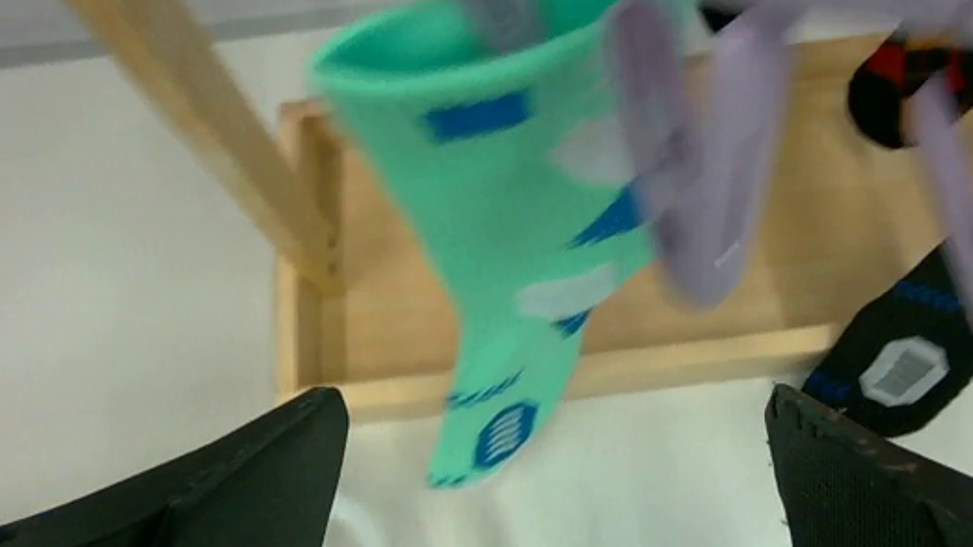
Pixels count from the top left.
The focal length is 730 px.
If this photo were flipped horizontally, which side of the black sock at pixel (908, 356) would the stretched mint-green sock at pixel (547, 222) appear on, right or left?
Right.
In a Cartesian frame with y pointing up over the image, would subtracting the y of the stretched mint-green sock at pixel (547, 222) from the y of the black sock at pixel (908, 356) give a positive or negative number?
Negative.
Reading the photo row by row from the top, which of the black sock at pixel (908, 356) or the stretched mint-green sock at pixel (547, 222) would you reach first?
The stretched mint-green sock.
Does a tool sliding straight from the black sock at pixel (908, 356) to the stretched mint-green sock at pixel (547, 222) move toward the image's left edge?
Yes.
Suppose you skip the stretched mint-green sock at pixel (547, 222) except when it is nearer the camera than the black sock at pixel (908, 356). Do you skip the stretched mint-green sock at pixel (547, 222)?
No.
